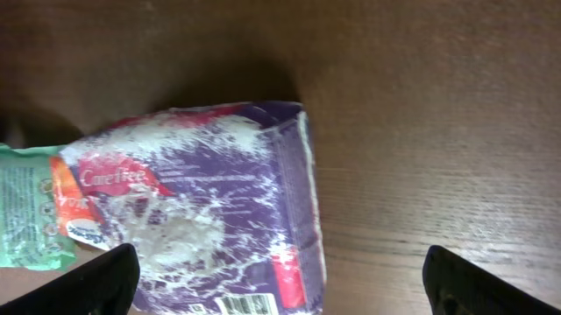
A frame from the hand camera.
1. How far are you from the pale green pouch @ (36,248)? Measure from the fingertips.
9.2 inches.
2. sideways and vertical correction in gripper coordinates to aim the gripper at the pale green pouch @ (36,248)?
Left: 7.5 inches; down: 3.5 inches.
